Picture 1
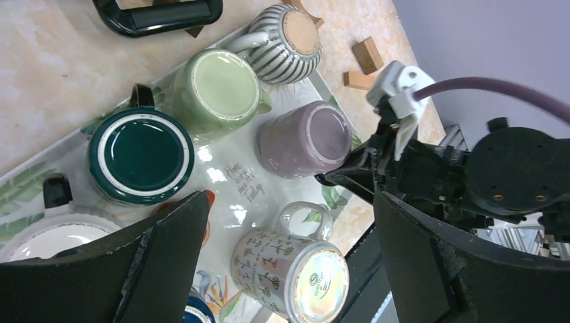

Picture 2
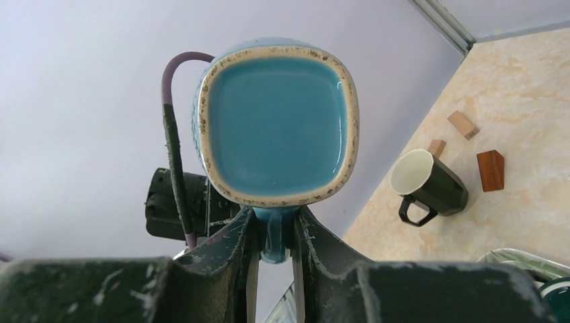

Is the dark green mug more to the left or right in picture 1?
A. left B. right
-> A. left
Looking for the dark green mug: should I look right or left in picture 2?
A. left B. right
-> B. right
